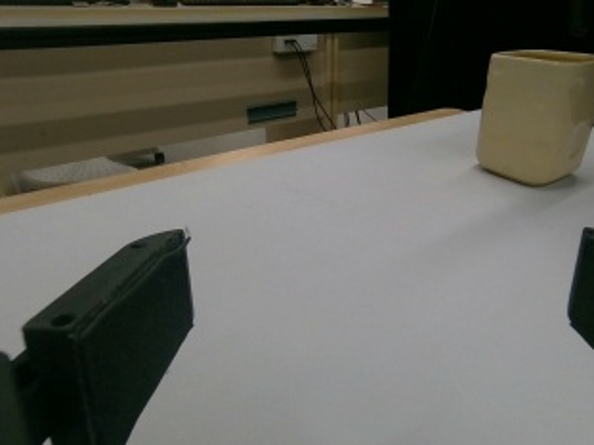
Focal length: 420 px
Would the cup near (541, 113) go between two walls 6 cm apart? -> No.
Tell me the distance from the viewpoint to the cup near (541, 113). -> Around 35 cm.
